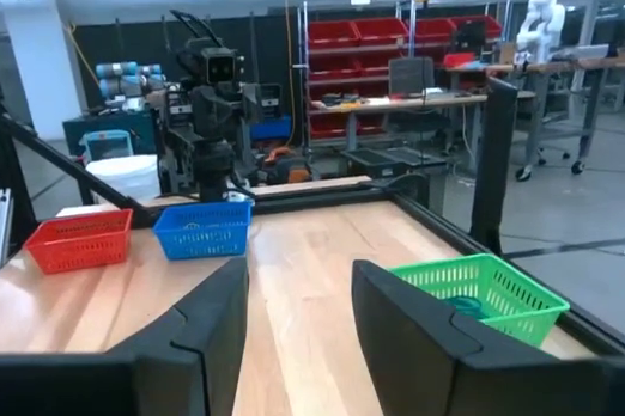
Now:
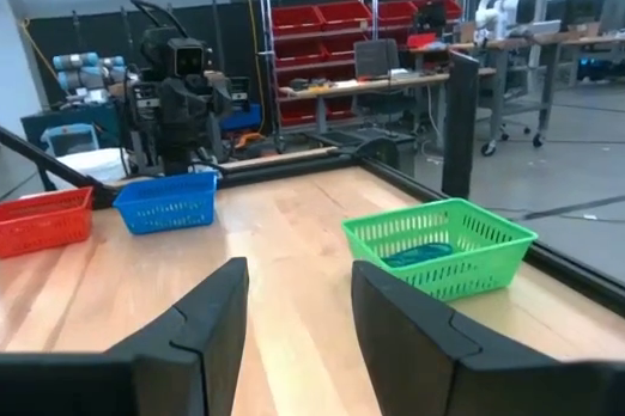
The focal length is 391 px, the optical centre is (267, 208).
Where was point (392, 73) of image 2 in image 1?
[426, 92]
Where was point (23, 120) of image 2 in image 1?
[64, 124]
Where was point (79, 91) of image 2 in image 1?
[118, 97]
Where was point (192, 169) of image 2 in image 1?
[226, 195]
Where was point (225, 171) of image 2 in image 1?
[258, 198]
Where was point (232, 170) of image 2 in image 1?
[265, 197]
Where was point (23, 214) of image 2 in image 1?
[69, 234]
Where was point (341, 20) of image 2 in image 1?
[377, 37]
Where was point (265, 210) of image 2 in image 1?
[295, 243]
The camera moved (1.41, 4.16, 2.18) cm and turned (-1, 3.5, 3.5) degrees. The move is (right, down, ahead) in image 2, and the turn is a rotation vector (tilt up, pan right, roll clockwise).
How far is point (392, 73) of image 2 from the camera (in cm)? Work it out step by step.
Same point in image 1: (426, 92)
Lens distortion: small
With the camera's turn undone = (426, 92) rotated by (1, -3.5, -3.5) degrees = (392, 79)
Disparity in y = 79 − 73 = 6 px, too small to triangulate
Estimated depth ≈ 370.6 cm
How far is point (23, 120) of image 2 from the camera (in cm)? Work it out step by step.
Same point in image 1: (64, 124)
Lens distortion: small
With the camera's turn undone = (64, 124) rotated by (1, -3.5, -3.5) degrees = (27, 128)
Disparity in y = 128 − 120 = 8 px, too small to triangulate
Estimated depth ≈ 248.7 cm
